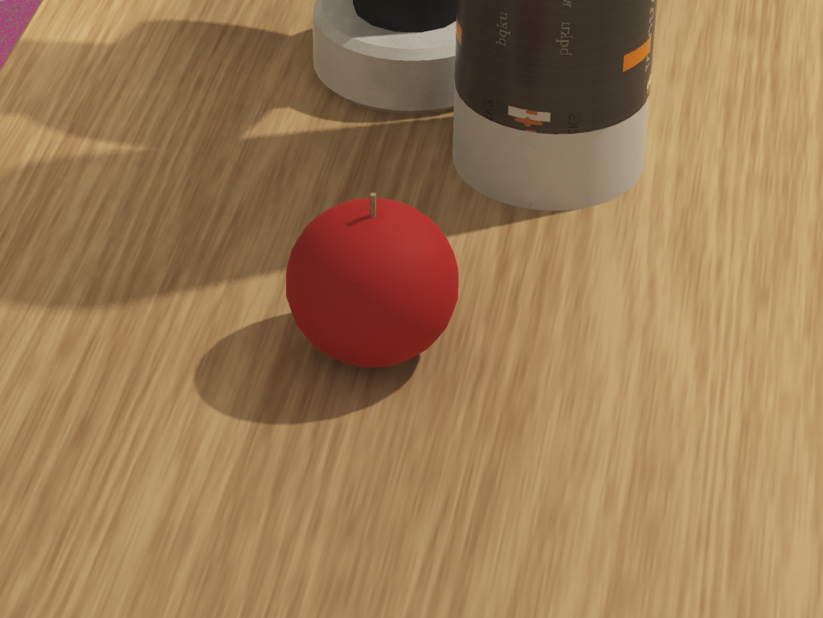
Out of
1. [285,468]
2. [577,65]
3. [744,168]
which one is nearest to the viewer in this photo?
[285,468]

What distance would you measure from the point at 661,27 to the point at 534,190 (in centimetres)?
18.1

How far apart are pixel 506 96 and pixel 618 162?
0.06m

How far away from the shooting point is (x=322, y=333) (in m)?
0.98

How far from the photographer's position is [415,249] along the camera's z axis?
0.98 meters

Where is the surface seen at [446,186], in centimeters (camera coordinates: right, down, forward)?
(1.6, -5.5, 112.3)

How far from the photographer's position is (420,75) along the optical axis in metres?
1.16

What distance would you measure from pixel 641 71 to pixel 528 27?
0.206 ft

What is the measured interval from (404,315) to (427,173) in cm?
16.9

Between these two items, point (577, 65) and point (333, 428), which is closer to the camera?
point (333, 428)

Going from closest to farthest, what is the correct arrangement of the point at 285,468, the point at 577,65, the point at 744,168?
the point at 285,468 → the point at 577,65 → the point at 744,168

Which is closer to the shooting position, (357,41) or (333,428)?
(333,428)

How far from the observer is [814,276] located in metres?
1.07

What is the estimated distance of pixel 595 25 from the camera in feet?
3.46

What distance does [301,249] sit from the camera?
38.93 inches

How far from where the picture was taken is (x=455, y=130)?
1.13 meters

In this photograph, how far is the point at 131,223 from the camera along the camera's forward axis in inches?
43.11

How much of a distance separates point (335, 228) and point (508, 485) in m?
0.12

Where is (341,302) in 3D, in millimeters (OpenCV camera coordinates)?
(-27, -3, 973)

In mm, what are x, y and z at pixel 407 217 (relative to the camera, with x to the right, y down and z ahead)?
(-1, -36, 989)

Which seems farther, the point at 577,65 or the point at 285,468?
the point at 577,65

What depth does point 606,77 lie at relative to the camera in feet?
3.52

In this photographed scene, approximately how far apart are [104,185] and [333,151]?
0.352ft
